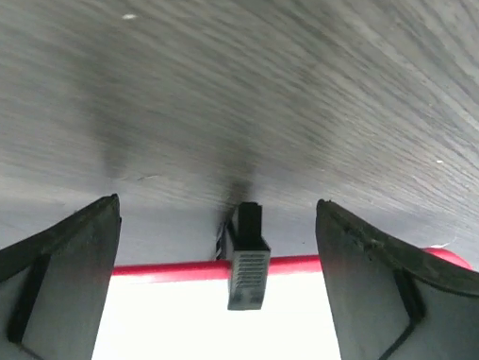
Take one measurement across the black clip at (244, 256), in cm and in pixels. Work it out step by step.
Physical size ≈ 4.0 cm
Edge pixels: (236, 205), (253, 309)
Size in pixels = √((253 − 236)² + (309 − 205)²) = 105 px
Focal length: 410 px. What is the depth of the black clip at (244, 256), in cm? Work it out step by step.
Distance from the camera = focal length × physical size / size in pixels = 410 × 4.0 / 105 = 15.6 cm
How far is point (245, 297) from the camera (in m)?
0.151
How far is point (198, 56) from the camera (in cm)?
8.9
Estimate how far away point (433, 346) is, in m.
0.066
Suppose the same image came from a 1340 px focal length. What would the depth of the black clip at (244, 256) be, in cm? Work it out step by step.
Distance from the camera = focal length × physical size / size in pixels = 1340 × 4.0 / 105 = 51.0 cm
